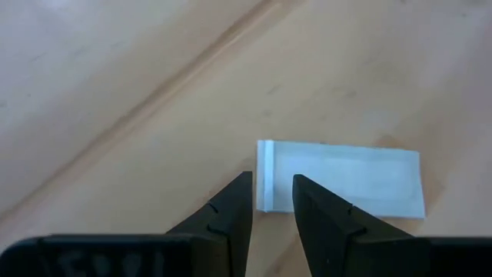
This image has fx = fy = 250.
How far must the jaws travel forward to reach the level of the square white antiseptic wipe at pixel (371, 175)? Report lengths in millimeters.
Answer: About 20 mm, forward only.
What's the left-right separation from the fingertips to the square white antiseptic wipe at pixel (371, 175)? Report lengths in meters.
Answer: Something like 0.055 m to the right.
